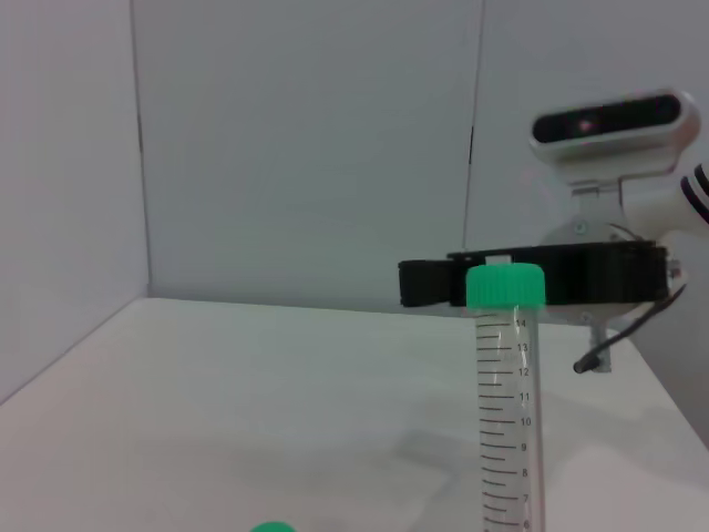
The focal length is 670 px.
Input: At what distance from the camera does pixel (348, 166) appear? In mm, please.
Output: around 770 mm
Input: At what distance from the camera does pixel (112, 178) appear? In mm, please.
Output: around 716 mm
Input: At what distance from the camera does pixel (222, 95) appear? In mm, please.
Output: around 754 mm
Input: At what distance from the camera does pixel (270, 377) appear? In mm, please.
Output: around 616 mm
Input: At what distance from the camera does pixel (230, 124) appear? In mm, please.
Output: around 764 mm
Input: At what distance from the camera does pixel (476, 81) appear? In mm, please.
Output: around 730 mm
